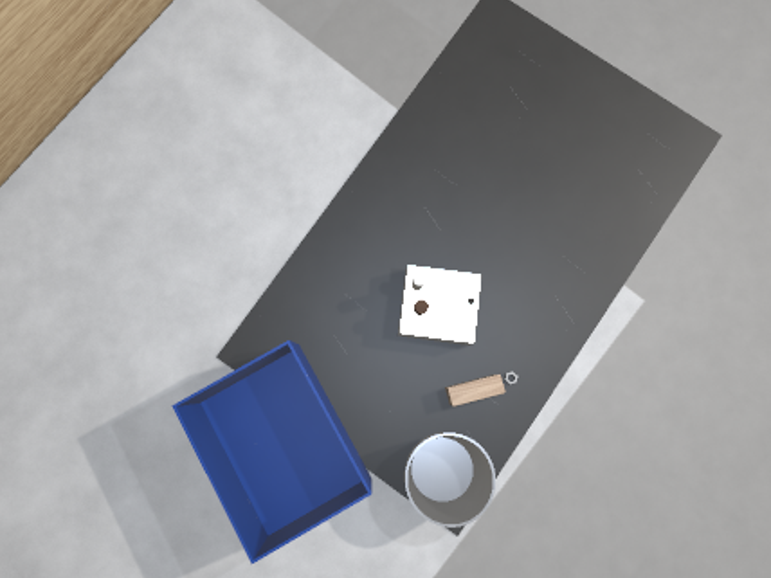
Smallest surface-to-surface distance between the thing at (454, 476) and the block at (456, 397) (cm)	3 cm
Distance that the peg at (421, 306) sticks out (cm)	3 cm
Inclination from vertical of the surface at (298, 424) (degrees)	90°
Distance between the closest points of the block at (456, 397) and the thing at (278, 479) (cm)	12 cm
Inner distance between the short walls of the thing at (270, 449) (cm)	17 cm
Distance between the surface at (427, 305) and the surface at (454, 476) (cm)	20 cm
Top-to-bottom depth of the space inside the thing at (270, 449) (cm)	11 cm
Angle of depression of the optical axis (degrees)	83°
